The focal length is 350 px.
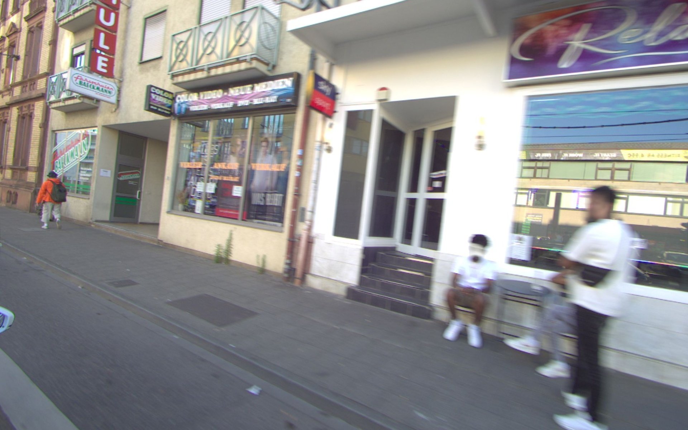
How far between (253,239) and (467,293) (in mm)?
4617

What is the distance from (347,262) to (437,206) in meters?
2.22

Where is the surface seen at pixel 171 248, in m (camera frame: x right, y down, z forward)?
(-4.40, 0.57, 8.95)

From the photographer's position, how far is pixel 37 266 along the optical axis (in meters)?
6.84

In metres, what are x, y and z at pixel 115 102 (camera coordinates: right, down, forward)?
(-6.98, -3.59, 10.76)

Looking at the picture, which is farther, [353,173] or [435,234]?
[435,234]

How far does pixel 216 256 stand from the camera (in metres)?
7.92

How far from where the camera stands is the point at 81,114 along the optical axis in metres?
12.4

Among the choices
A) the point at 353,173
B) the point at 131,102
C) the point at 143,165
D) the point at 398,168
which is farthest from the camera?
the point at 143,165

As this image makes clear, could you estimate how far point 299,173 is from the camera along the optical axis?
6.43 m

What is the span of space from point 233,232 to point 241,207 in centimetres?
75

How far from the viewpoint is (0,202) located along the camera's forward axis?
16455mm

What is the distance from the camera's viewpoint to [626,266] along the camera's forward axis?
263 cm

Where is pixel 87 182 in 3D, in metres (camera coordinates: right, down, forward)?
(-9.38, -1.46, 12.87)

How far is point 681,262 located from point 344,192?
14.2 ft

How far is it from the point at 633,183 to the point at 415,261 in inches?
297

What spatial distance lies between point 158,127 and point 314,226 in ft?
23.3

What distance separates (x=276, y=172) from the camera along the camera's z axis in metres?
7.08

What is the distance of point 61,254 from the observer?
24.9 feet

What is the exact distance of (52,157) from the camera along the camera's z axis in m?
14.1

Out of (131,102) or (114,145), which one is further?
(114,145)

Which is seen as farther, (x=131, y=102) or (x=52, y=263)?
(x=131, y=102)

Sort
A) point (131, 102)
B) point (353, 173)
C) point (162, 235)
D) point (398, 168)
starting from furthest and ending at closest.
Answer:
point (131, 102), point (162, 235), point (398, 168), point (353, 173)
